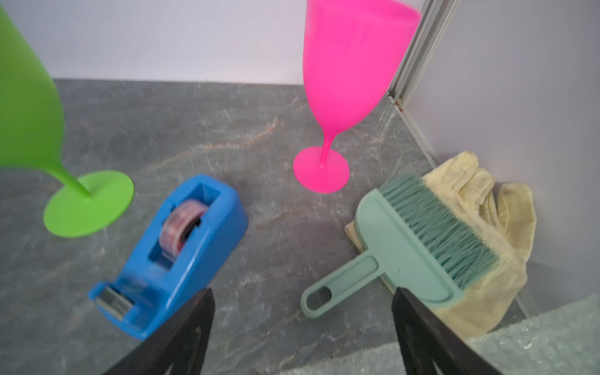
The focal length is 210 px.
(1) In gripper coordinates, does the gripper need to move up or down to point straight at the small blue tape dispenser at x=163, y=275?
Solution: down
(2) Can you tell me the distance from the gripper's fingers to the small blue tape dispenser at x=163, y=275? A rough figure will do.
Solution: ~120 millimetres
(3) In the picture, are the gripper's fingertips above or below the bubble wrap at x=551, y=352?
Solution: above
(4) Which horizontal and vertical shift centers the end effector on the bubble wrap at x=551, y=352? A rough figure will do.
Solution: 190 millimetres right, 93 millimetres down
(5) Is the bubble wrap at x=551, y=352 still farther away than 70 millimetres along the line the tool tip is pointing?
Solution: no
